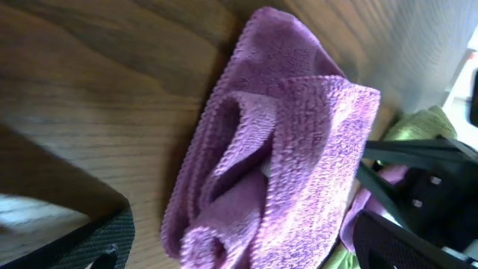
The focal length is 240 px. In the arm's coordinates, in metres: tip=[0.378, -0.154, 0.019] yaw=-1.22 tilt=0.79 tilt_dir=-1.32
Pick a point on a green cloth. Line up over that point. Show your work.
Green cloth: pixel (426, 124)
Where the gripper would land: (238, 220)
Error right in the image ~ 0.359 m
Error up in the image ~ -0.081 m, after correcting for the viewing angle (in raw pixels, the point is above the landing spot)
Image right, in the arm's axes = (cos(yaw), sin(yaw)) = (cos(-1.22), sin(-1.22)) = (0.344, -0.939)
Image up, in the arm's axes = (-sin(yaw), cos(yaw)) = (0.939, 0.344)
Move = error right * image right + error up * image up = 0.359 * (0.344, -0.939) + (-0.081) * (0.939, 0.344) = (0.047, -0.365) m
Target = tip + move = (0.378, -0.154) + (0.047, -0.365) = (0.425, -0.519) m
Length of the move = sqrt(0.047**2 + (-0.365)**2) = 0.368 m
Lined up before the move (within 0.02 m)? 0.368 >= 0.02, so no
